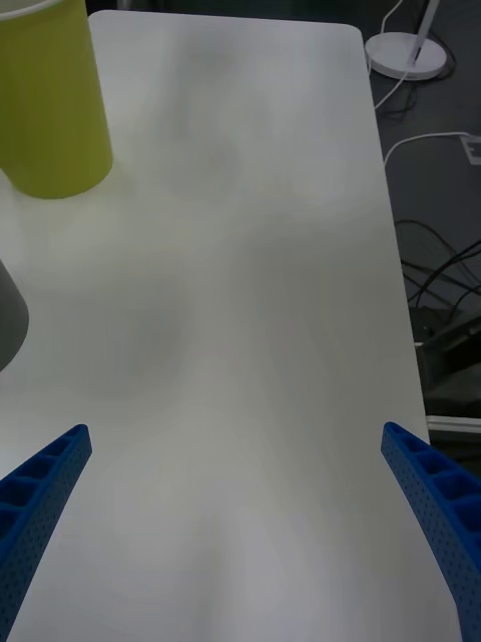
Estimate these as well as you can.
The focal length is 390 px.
Q1. Find the distance between point (263, 497) and the camera.
A1. ~36.8 centimetres.

Q2. How far would I have to move to get from point (263, 497) to point (467, 122) in a straight line?
A2. ~227.0 centimetres.

Q3. What's the depth to point (172, 385)?
A3. ~42.4 centimetres.

Q4. Measure the straight-line distance from point (46, 182) to point (332, 21).
A4. ~278.6 centimetres.

Q5. Determine the distance from point (172, 385) to point (442, 237).
A5. ~150.4 centimetres.

